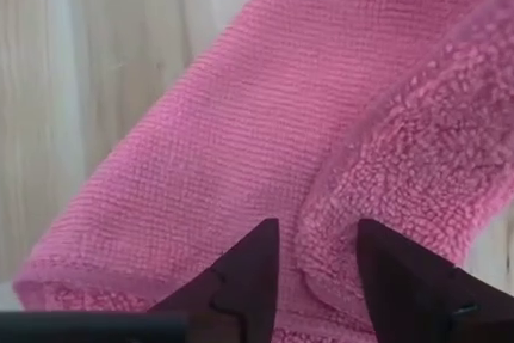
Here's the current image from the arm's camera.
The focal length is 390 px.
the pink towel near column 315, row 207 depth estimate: 4 in.
